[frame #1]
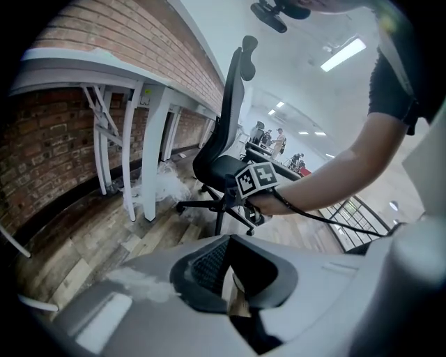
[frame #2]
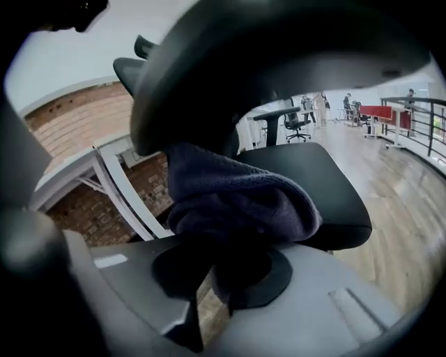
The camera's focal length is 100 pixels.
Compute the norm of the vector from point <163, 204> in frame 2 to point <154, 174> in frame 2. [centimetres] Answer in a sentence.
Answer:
That's roughly 31.0 cm.
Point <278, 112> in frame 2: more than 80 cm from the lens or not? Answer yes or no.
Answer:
no
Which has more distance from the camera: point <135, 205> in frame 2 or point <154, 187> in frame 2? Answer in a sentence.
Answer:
Point <154, 187> in frame 2 sits farther back.
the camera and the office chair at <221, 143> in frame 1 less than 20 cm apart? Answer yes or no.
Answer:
no
